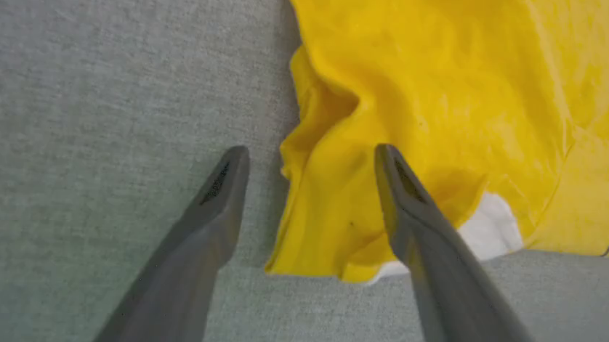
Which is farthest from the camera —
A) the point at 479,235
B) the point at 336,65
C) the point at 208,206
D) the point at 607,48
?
the point at 607,48

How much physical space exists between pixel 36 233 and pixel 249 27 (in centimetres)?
8.2

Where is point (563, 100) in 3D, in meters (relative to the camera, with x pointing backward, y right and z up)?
(-0.157, 0.117, 0.032)

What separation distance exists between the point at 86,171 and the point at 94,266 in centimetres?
2.6

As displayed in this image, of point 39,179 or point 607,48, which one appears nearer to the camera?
point 39,179

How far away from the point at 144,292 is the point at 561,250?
0.210 metres

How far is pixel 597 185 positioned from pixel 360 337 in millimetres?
152

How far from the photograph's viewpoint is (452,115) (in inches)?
5.09

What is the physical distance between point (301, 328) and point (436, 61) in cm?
11.1

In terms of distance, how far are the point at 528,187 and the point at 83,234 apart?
165 mm

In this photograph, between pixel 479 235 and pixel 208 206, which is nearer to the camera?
pixel 208 206

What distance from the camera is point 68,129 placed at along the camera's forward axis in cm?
8.9

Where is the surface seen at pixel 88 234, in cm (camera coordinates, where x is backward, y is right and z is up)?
(-9.5, -5.8, -1.7)

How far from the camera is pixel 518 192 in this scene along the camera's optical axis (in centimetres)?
14.9

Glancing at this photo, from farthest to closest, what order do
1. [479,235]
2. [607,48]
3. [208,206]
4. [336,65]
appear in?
[607,48] → [479,235] → [336,65] → [208,206]

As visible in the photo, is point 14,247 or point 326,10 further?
point 326,10

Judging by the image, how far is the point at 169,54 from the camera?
9.7 centimetres

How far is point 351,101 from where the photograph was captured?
0.112 metres

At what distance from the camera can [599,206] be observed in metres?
0.188

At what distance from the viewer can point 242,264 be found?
0.375 ft

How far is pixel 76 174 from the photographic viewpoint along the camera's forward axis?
0.092 meters

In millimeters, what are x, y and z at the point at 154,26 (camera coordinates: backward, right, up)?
(-95, -42, 41)

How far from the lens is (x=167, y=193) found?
0.101 metres
